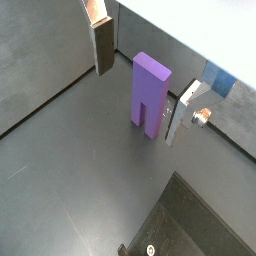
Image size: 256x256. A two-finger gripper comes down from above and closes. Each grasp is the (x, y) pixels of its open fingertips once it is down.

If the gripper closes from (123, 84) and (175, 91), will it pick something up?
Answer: Yes

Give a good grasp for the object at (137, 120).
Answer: [[129, 72], [172, 105]]

